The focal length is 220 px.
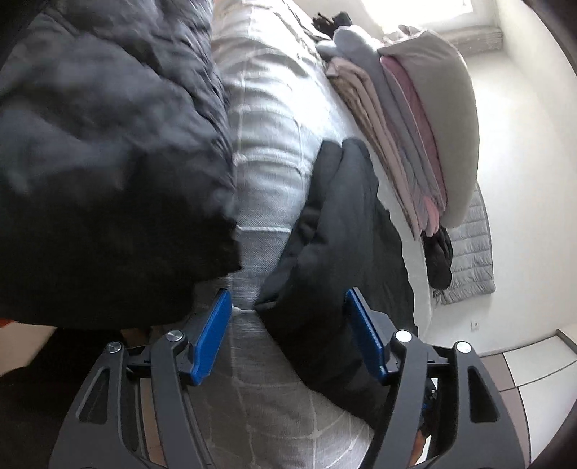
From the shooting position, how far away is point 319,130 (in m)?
0.295

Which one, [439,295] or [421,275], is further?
[439,295]

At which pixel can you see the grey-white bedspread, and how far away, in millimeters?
[267, 152], 214 millimeters

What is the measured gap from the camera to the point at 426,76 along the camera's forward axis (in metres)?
0.430

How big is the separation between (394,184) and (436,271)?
2.961ft

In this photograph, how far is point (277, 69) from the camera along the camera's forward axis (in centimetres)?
25.8

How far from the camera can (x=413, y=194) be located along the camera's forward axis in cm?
81.1

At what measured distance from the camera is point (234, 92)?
0.227 metres

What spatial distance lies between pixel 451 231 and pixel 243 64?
2.137 meters

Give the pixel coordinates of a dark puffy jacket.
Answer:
(101, 144)

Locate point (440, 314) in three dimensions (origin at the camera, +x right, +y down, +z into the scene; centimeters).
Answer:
(156.2, 80.5, 174.2)

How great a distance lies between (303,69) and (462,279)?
2.125 m

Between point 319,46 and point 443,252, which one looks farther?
point 443,252

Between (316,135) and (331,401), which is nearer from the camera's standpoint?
(331,401)

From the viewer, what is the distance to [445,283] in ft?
4.056

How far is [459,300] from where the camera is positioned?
1.528 metres

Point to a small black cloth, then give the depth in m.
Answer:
(438,253), 1.271 m

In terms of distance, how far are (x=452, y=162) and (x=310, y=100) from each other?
0.674 m

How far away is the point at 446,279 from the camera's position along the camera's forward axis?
4.016 ft

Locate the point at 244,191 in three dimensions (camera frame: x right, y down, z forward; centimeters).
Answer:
(-3.8, -4.0, 20.2)
